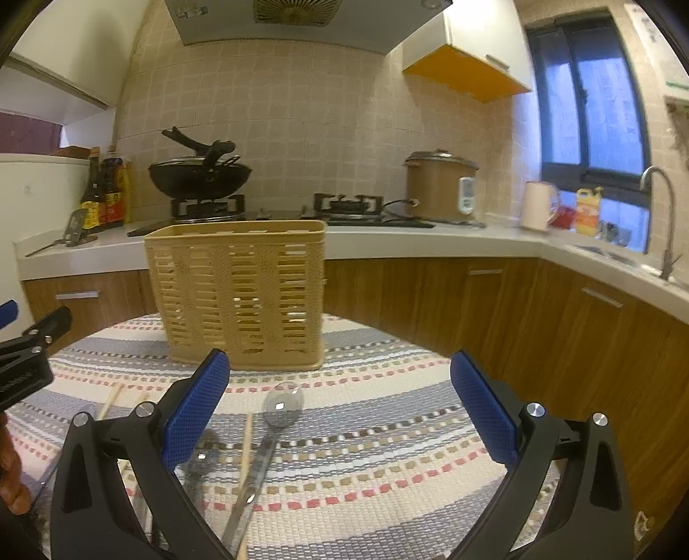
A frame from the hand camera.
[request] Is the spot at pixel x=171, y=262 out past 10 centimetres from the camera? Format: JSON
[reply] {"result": true}
